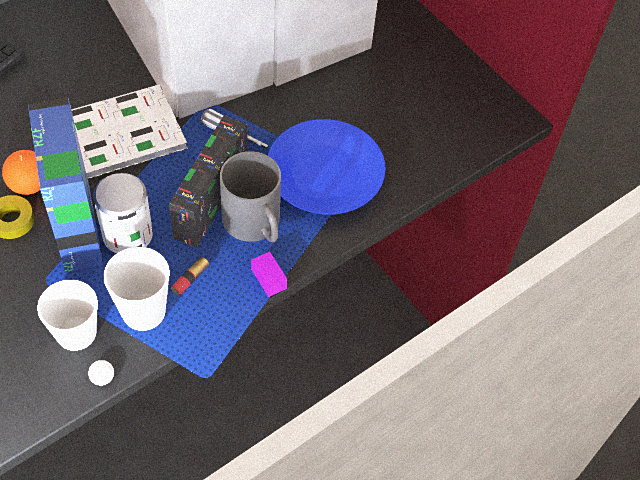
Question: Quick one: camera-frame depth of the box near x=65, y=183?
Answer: 4.3 ft.

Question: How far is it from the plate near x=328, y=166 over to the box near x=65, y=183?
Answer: 1.5 ft.

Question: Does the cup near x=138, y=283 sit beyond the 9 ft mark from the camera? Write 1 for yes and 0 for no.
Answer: 0

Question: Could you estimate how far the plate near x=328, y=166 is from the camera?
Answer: 5.2 ft.

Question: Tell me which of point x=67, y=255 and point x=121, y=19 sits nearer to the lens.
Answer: Point x=67, y=255.

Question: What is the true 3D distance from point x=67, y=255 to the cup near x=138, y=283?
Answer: 0.4 ft.

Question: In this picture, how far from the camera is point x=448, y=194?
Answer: 5.3 ft.

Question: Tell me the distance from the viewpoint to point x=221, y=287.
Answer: 4.8 ft.

